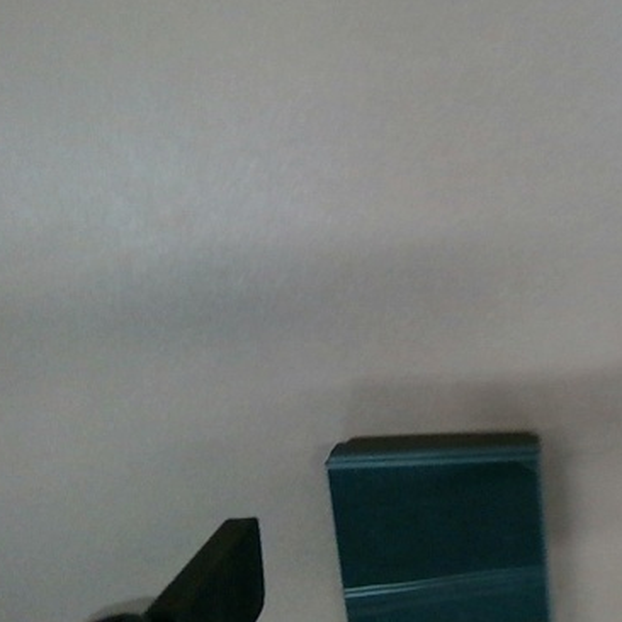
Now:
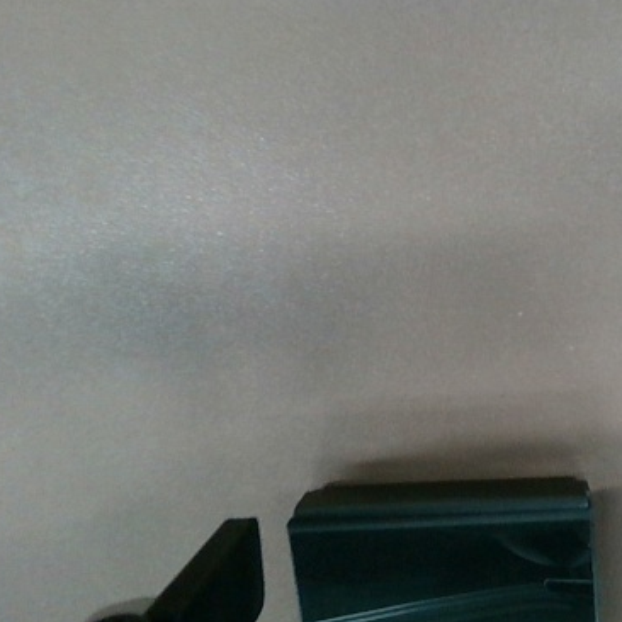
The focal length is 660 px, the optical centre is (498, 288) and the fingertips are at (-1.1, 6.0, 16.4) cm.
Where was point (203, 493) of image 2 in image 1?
[254, 443]
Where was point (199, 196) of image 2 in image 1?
[245, 213]
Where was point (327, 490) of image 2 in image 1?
[354, 441]
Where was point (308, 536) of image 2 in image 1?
[344, 471]
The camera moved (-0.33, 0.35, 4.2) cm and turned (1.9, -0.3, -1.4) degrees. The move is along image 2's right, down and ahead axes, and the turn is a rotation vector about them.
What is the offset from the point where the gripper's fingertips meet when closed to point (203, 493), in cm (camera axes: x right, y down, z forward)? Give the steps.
Match in image 1: (254, 443)
Lens distortion: small
Without the rotation = (254, 443) rotated by (-1.9, 0.3, 1.4) degrees = (252, 460)
Parallax in x = 252 - 203 = 49 px
Pixels from centre = 252 - 498 = -246 px
Depth = (focal length · move right - pixels from centre · move ahead) / parallax = (660 · (-0.33) - (-246) · 4.2) / 49 = (-217.8 - (-1033.2)) / 49 = 815.4 / 49 = 16.6 cm
Right of the camera = (x - centre x) · depth / focal length = (203 - 498) · 16.6 / 660 = -7.4 cm
Down from the camera = (y - centre y) · depth / focal length = (493 - 288) · 16.6 / 660 = 5.2 cm
Offset = (right, down, depth) - fingertips = (-7.4, 5.2, 16.6) - (-1.1, 6.0, 16.4) = (-6.3, -0.8, 0.2) cm
Would closing now pinch that exact spot? no
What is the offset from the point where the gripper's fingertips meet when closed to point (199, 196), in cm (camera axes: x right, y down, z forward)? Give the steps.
Match in image 1: (245, 213)
Lens distortion: small
Without the rotation = (245, 213) rotated by (-1.9, 0.3, 1.4) degrees = (251, 229)
Parallax in x = 251 - 199 = 52 px
Pixels from centre = 251 - 498 = -247 px
Depth = (focal length · move right - pixels from centre · move ahead) / parallax = (660 · (-0.33) - (-247) · 4.2) / 52 = (-217.8 - (-1037.4)) / 52 = 819.6 / 52 = 15.8 cm
Right of the camera = (x - centre x) · depth / focal length = (199 - 498) · 15.8 / 660 = -7.2 cm
Down from the camera = (y - centre y) · depth / focal length = (196 - 288) · 15.8 / 660 = -2.2 cm
Offset = (right, down, depth) - fingertips = (-7.2, -2.2, 15.8) - (-1.1, 6.0, 16.4) = (-6.1, -8.2, -0.6) cm
Would closing now pinch that exact spot? no
